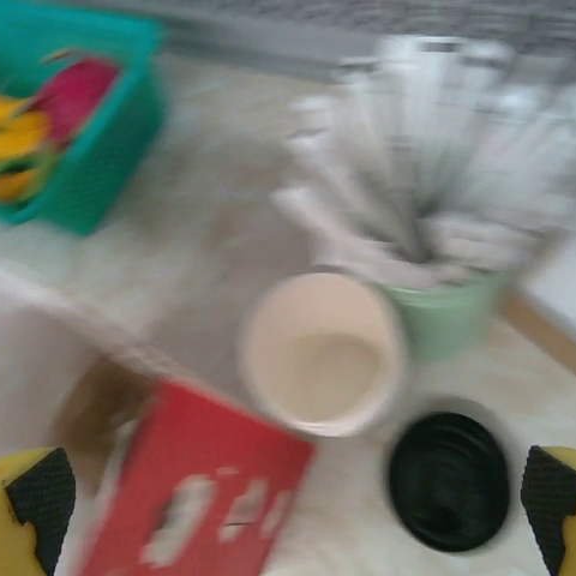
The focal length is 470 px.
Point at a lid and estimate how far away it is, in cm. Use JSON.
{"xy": [449, 474], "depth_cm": 34.6}
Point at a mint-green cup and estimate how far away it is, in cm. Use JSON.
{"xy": [444, 318], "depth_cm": 29.8}
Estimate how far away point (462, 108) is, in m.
0.262
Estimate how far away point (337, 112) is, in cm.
25.8
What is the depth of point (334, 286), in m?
0.280
